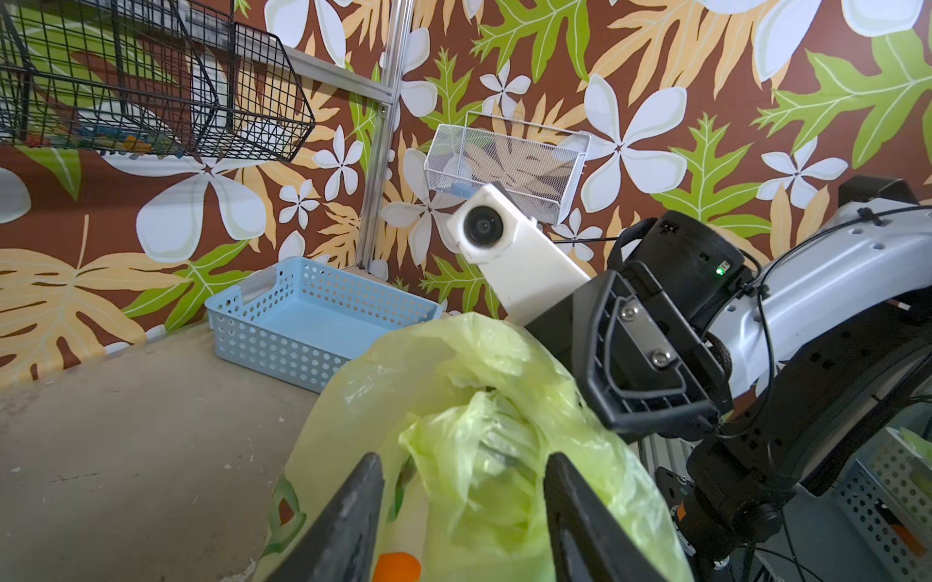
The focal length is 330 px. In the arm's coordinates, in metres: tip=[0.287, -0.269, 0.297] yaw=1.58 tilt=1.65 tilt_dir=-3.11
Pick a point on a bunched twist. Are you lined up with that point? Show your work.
Bunched twist: pixel (484, 443)
Where the gripper would land, going straight down: (463, 473)
Error right in the image ≈ 0.006 m
Error up in the image ≈ 0.010 m
Image right, in the arm's axes = (cos(yaw), sin(yaw)) = (cos(1.58), sin(1.58)) = (-0.009, 1.000)
Image up, in the arm's axes = (-sin(yaw), cos(yaw)) = (-1.000, -0.009)
Move = error right * image right + error up * image up = 0.006 * (-0.009, 1.000) + 0.010 * (-1.000, -0.009) = (-0.010, 0.006) m
Target = tip + move = (0.287, -0.269) + (-0.010, 0.006) = (0.277, -0.263) m
Distance to move = sqrt((-0.010)^2 + 0.006^2) = 0.012 m
Lined up (within 0.02 m)? 0.012 < 0.02, so yes
